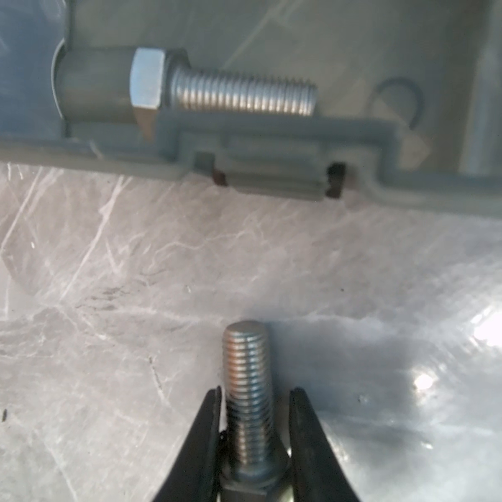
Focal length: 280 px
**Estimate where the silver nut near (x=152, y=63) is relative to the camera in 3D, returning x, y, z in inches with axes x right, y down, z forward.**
(-1.0, -1.7, 2.8)

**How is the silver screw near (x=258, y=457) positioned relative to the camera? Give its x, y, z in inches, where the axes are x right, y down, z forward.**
(0.0, 2.4, 3.3)

